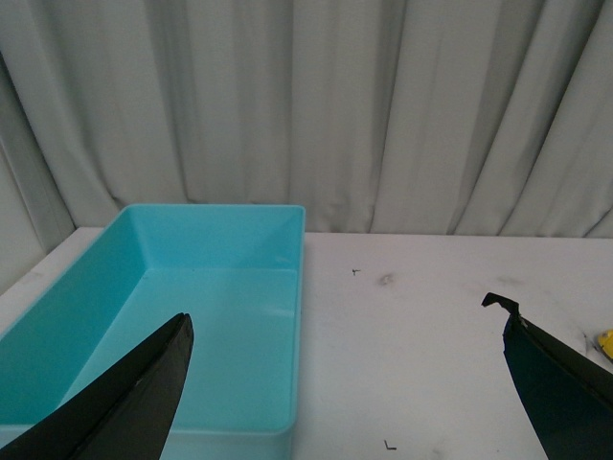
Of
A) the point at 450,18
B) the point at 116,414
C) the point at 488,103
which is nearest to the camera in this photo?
the point at 116,414

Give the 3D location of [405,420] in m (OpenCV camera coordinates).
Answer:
(0.093, 0.172, 0.354)

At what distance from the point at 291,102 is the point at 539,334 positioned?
0.45 metres

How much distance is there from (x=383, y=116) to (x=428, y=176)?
0.11 metres

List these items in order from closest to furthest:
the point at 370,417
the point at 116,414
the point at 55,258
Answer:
the point at 116,414 < the point at 370,417 < the point at 55,258

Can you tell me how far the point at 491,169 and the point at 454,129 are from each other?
3.67 inches

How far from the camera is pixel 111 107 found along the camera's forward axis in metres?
0.49

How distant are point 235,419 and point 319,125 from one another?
0.35 m

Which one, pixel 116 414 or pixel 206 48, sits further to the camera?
pixel 206 48

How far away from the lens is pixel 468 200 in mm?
562

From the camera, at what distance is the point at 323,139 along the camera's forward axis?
500mm

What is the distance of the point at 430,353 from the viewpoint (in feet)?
1.39

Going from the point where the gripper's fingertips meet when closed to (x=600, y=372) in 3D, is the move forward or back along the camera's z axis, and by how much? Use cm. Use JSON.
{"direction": "back", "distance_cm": 2.5}

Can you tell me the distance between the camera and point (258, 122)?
19.53 inches

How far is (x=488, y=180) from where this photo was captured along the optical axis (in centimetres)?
54.2

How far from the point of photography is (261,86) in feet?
1.55

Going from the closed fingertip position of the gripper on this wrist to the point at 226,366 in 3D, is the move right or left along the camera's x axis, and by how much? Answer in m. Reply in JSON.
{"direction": "left", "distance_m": 0.092}

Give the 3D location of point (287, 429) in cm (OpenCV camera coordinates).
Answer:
(-1.1, 12.1, 23.8)

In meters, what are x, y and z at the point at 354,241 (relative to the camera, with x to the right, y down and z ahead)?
(0.078, 0.010, 0.609)

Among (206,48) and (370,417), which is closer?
(370,417)

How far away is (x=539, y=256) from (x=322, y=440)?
46.2 cm

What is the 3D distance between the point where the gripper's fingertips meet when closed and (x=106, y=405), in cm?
5.7

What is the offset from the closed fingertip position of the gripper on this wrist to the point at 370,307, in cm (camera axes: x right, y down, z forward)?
(7.2, 6.9, 38.3)

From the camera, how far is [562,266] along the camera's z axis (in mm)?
570

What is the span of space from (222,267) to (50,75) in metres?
0.32

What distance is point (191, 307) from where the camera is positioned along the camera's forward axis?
1.574ft

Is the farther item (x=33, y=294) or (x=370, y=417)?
(x=33, y=294)
